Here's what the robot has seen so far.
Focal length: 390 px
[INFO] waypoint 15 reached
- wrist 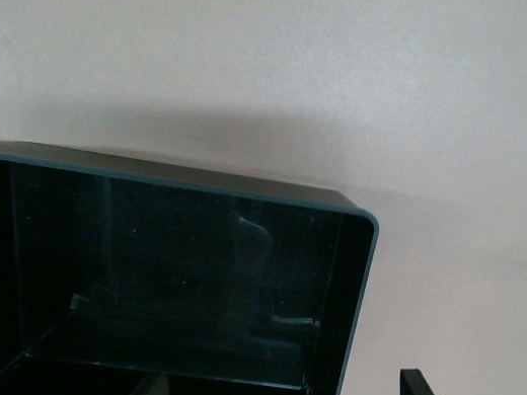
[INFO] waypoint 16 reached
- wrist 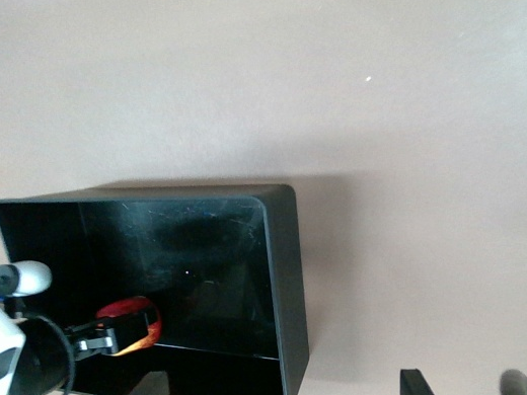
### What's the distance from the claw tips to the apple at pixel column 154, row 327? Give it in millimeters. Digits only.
385

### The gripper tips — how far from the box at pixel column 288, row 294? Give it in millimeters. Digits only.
221

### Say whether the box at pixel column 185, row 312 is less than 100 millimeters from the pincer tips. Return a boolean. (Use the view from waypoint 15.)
False

